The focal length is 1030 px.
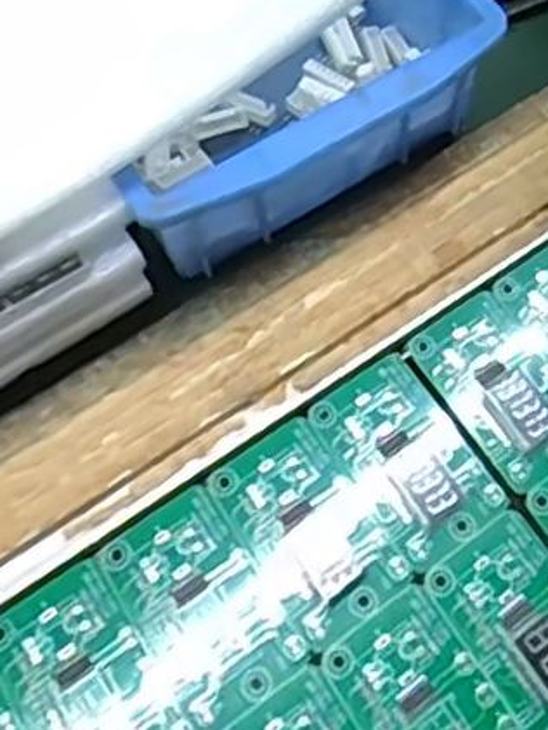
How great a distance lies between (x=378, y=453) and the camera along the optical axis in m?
0.338

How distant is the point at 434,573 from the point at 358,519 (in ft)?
0.092

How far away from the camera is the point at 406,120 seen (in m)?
0.341

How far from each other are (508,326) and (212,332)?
0.328 ft

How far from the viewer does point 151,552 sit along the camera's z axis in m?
0.333

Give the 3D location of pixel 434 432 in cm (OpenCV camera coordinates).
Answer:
(5.2, 2.1, 33.9)

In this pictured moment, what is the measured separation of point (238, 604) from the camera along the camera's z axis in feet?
1.069

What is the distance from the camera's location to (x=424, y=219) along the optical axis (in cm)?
35.7

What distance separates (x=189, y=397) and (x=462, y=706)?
12.1cm

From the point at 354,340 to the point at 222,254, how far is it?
0.052m

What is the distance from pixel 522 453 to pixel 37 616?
15.2 centimetres

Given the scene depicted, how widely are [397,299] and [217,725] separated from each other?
136 mm

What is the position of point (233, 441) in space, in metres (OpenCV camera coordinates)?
(-0.012, 0.023, 0.339)

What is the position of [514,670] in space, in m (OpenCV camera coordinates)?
(0.070, 0.087, 0.313)

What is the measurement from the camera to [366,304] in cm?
34.3

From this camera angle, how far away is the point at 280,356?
0.341m

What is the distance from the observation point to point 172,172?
355 millimetres

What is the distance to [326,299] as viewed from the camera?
34.7cm
